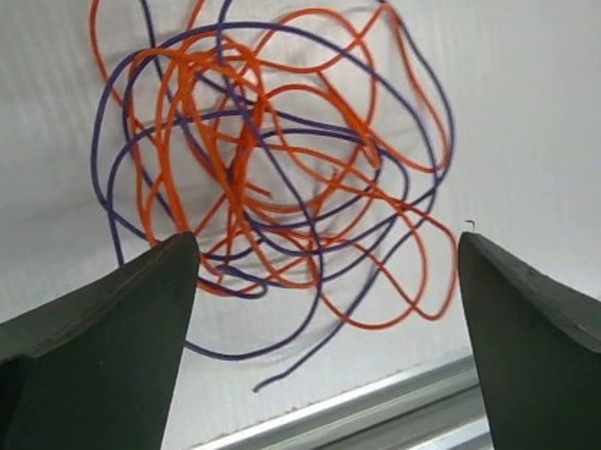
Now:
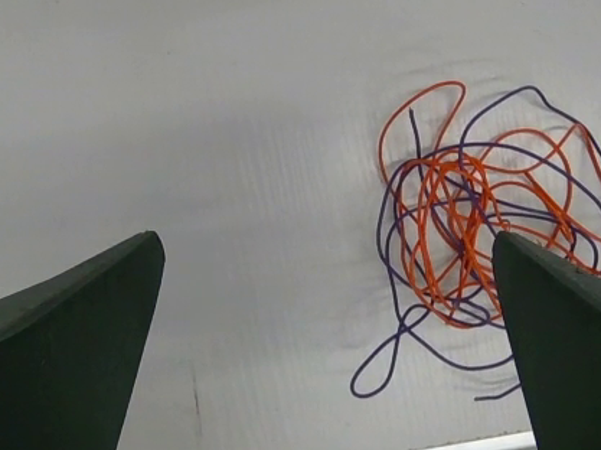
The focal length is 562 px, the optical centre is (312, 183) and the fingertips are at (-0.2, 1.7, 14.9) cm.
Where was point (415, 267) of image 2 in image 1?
[159, 213]
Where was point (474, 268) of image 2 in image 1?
[248, 209]
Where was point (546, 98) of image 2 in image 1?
out of view
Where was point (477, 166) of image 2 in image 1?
[251, 62]
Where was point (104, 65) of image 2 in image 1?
out of view
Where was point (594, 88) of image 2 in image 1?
out of view
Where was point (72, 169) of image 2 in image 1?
out of view
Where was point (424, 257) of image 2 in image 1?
[171, 198]
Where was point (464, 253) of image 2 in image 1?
[232, 190]
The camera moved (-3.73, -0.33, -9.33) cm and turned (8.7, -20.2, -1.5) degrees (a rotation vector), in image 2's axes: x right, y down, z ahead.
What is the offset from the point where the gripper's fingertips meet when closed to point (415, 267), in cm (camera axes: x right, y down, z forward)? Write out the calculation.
In image 1: (159, 213)
Lens distortion: small
Corrected for the turn = (159, 213) rotated by (-8.7, 20.2, 1.5) degrees = (358, 297)
Disparity in x = 358 − 415 = -57 px
Pixels from centre = 358 − 312 = 46 px
Depth = (focal length × move right − pixels from centre × move ahead) ÷ disparity = (562 × (-3.73) − 46 × (-9.33)) ÷ (-57) = (-2096.26 − (-429.18)) ÷ (-57) = -1667.08 ÷ (-57) = 29.2 cm
Right of the camera = (x − centre x) × depth ÷ focal length = (415 − 312) × 29.2 ÷ 562 = 5.4 cm
Down from the camera = (y − centre y) × depth ÷ focal length = (267 − 183) × 29.2 ÷ 562 = 4.4 cm
From the fingertips = (right, down, depth) − fingertips = (5.4, 4.4, 29.2) − (-0.2, 1.7, 14.9) = (5.6, 2.7, 14.3) cm
Between the fingers? no
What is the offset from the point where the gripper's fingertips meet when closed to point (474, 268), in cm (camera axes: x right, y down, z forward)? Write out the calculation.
In image 1: (248, 209)
Lens distortion: small
Corrected for the turn = (248, 209) rotated by (-8.7, 20.2, 1.5) degrees = (448, 299)
Disparity in y = 299 − 268 = 31 px
Pixels from centre = 299 − 183 = 116 px
Depth = (focal length × move down − pixels from centre × move ahead) ÷ disparity = (562 × (-0.33) − 116 × (-9.33)) ÷ 31 = (-185.46 − (-1082.28)) ÷ 31 = 896.82 ÷ 31 = 28.9 cm
Right of the camera ≈ 8.5 cm
Down from the camera ≈ 4.4 cm
From the fingertips = (right, down, depth) − fingertips = (8.5, 4.4, 28.9) − (-0.2, 1.7, 14.9) = (8.7, 2.7, 14.0) cm
Between the fingers? no
